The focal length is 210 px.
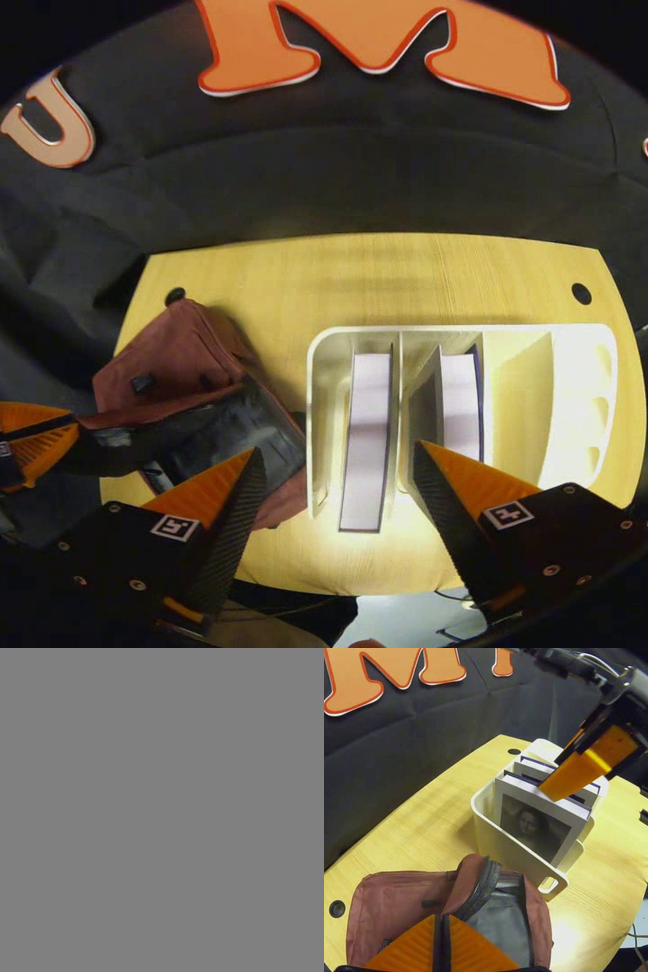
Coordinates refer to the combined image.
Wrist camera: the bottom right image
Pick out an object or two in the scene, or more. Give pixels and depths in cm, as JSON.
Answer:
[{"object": "bookshelf", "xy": [499, 844], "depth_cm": 39.5}, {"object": "wooden table", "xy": [423, 822], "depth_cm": 58.3}, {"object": "portrait-cover book", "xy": [537, 825], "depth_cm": 35.5}, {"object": "maroon schoolbag", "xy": [398, 904], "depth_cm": 31.8}]

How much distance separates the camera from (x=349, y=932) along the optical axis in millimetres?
246

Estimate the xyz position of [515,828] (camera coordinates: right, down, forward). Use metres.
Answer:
(0.060, 0.041, 0.404)

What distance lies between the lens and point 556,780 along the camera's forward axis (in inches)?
10.85

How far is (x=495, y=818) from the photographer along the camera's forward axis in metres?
0.432

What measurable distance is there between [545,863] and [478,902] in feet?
0.666

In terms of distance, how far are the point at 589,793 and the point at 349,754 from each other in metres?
0.466

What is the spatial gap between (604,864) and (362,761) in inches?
26.90

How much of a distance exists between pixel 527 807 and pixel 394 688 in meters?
0.384

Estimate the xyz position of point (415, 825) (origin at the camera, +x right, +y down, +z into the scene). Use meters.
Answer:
(-0.207, 0.050, 0.574)

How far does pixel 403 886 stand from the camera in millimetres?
343

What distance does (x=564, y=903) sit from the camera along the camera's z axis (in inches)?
16.30

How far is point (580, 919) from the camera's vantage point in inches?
15.11

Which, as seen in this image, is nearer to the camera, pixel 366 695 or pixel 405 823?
pixel 366 695

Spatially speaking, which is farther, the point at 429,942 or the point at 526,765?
the point at 526,765

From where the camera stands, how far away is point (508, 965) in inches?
2.80

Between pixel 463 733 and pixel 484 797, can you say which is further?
pixel 463 733

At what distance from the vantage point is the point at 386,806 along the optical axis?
1.781ft
